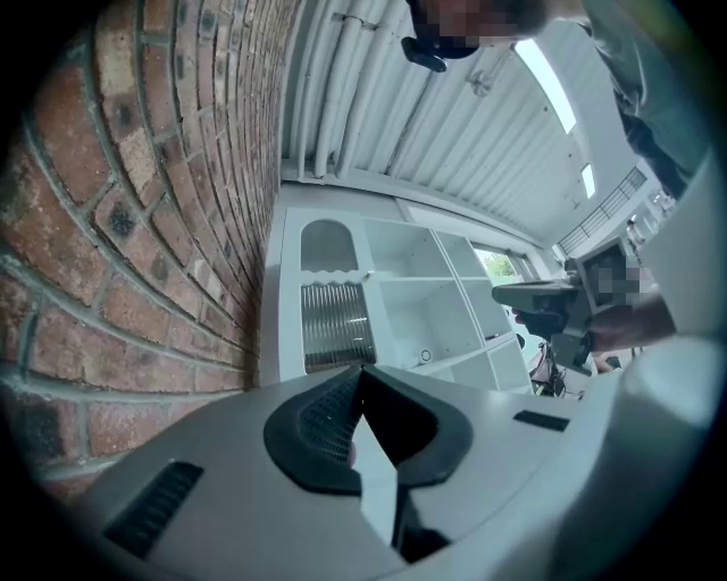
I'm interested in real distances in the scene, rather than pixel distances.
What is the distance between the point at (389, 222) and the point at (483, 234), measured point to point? 221.8 cm.
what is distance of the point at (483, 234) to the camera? 216.3 cm.
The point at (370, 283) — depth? 54.4 cm.
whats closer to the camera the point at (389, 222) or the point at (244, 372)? The point at (244, 372).
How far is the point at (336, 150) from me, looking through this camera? 117.2 cm.
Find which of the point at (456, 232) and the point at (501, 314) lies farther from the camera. The point at (456, 232).
